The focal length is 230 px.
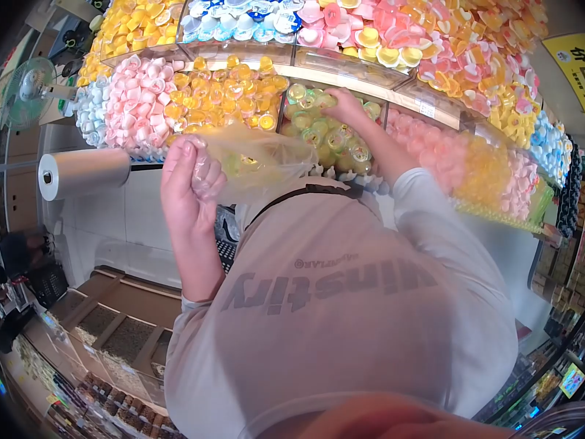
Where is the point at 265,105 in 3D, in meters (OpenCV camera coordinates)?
(-0.074, -0.294, 0.527)

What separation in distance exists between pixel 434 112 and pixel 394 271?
0.634 metres

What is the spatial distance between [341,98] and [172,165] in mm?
432

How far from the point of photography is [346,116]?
484mm

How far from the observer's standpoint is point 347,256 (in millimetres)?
260

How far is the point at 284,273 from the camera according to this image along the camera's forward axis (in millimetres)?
252

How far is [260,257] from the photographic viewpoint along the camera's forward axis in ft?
0.917

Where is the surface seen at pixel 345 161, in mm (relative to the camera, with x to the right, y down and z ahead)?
(155, -171, 631)

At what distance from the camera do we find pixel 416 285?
0.204 meters

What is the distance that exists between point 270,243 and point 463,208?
713 mm

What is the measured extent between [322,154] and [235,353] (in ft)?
1.675

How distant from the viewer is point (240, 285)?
250 mm

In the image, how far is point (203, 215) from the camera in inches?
10.79

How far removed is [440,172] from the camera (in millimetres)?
539

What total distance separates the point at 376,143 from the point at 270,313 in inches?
15.35

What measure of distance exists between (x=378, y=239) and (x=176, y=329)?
337mm

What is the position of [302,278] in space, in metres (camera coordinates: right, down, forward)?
(0.011, 0.066, 0.245)

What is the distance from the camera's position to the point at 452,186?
572 millimetres

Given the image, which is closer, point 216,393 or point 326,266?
point 216,393
